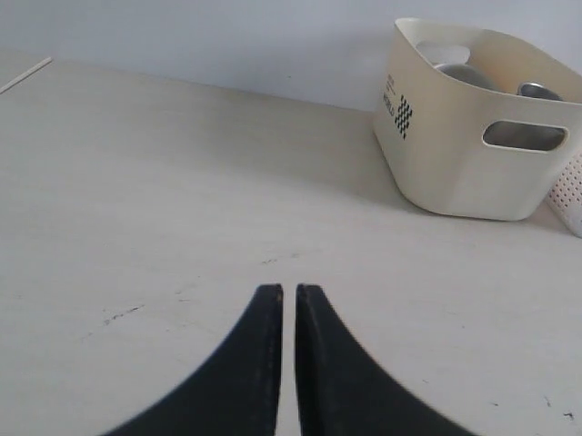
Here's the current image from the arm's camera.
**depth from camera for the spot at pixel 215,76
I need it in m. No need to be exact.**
0.66

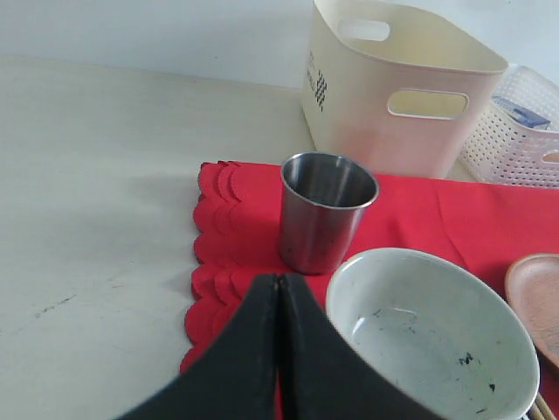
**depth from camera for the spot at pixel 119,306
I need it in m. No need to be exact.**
0.31

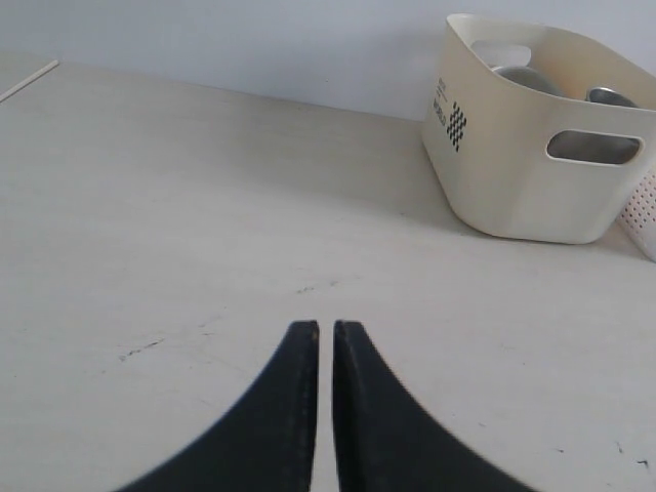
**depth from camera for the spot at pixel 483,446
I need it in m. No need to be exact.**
0.29

